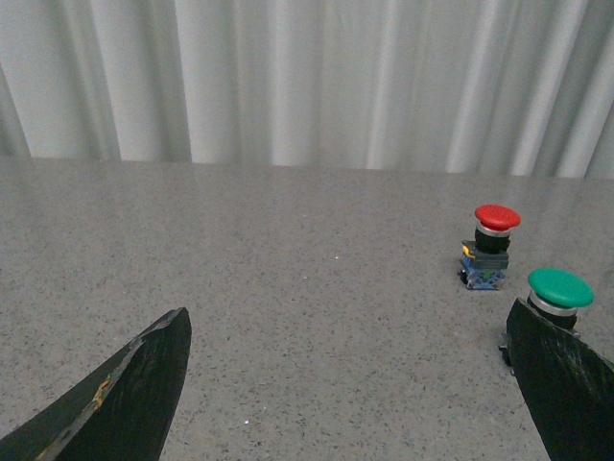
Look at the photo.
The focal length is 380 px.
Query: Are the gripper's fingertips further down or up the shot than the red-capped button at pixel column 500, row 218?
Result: Down
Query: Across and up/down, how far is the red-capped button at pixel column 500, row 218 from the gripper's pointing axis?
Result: Right: 162 millimetres; down: 85 millimetres
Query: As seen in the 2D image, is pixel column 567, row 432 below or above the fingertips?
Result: Below
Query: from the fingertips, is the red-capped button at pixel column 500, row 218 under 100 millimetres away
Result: No
